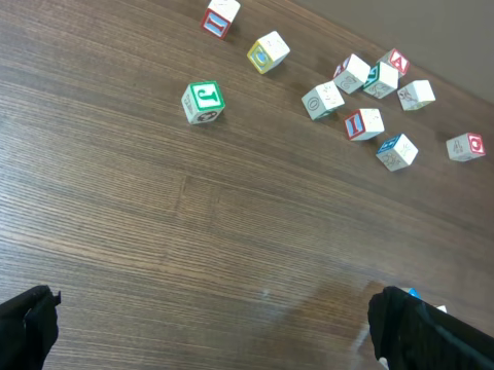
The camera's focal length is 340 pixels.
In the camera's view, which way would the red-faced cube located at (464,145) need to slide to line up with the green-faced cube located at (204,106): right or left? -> left
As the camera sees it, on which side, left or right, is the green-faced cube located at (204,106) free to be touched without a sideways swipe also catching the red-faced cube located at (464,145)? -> left
